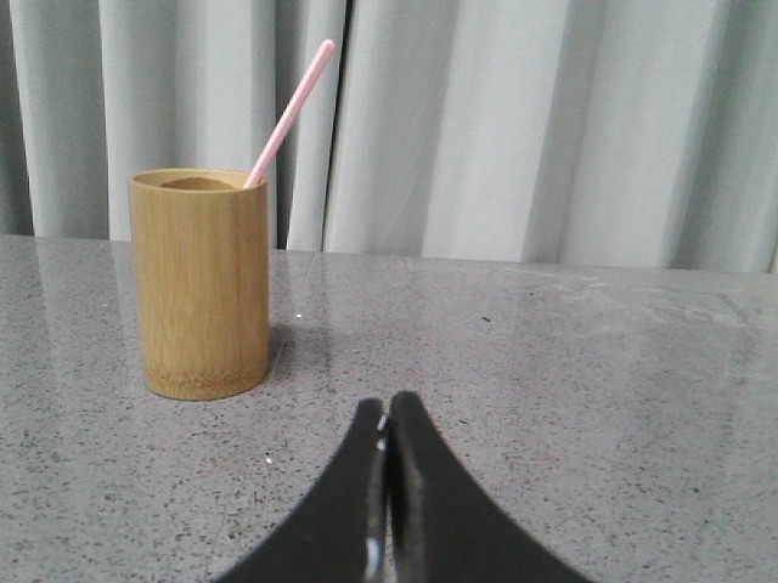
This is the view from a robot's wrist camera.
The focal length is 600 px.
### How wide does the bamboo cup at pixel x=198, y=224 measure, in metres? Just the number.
0.073

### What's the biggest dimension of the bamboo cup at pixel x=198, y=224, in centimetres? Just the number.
14.6

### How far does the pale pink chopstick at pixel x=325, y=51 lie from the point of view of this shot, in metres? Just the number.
0.357

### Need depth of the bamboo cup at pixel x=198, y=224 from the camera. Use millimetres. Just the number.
323

